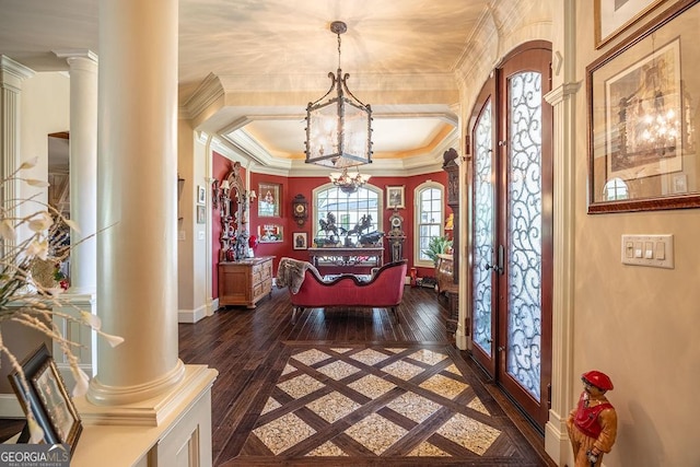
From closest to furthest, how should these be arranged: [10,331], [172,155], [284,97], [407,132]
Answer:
1. [172,155]
2. [10,331]
3. [284,97]
4. [407,132]

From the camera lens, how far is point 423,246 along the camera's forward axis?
7.49 metres

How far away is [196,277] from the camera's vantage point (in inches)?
181

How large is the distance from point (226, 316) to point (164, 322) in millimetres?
3952

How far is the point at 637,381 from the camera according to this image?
138cm

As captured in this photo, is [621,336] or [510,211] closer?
[621,336]

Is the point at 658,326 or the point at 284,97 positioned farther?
the point at 284,97

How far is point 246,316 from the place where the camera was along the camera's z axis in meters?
4.80

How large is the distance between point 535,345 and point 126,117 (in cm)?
257

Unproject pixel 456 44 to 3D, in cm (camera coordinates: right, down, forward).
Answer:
(98, -173, 296)

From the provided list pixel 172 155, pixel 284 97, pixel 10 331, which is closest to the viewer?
pixel 172 155

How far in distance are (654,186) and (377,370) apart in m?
2.44

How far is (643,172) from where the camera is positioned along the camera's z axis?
1.32m

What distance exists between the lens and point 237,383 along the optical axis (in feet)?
8.95

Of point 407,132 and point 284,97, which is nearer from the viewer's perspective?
point 284,97

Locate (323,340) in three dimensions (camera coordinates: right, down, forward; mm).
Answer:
(-314, 1257, 3791)

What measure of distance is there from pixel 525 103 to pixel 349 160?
1454 mm

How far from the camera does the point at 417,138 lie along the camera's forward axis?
20.7 ft

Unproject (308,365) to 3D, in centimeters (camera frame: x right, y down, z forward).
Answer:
(-39, 126, 309)

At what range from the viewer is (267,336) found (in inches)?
154

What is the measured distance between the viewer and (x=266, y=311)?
202 inches

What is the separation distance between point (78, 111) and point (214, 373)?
2577mm

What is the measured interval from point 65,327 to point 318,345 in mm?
2238
